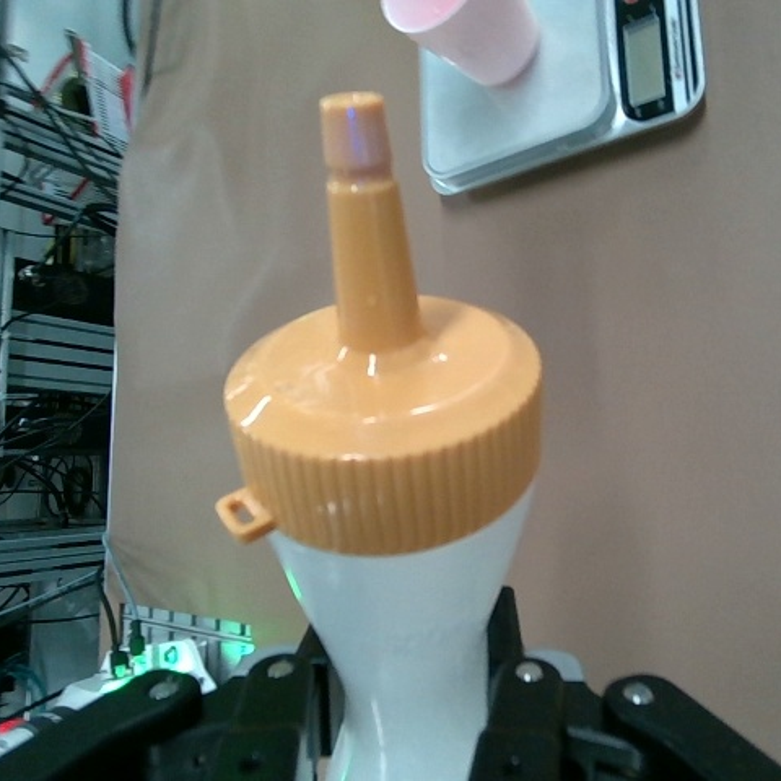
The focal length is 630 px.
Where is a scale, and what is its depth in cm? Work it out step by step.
Pixel: (615, 72)
Endpoints: (421, 121), (699, 29)
Apparent size = sqrt((699 - 421)**2 + (121 - 29)**2) = 293 px
Physical size ~ 19.9 cm
Depth = focal length * physical size / apparent size = 630 * 19.9 / 293 = 42.8 cm
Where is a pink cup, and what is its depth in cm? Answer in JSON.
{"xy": [485, 36], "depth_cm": 38.3}
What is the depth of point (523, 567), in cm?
43.2
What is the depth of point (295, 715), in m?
0.103
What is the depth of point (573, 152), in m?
0.422
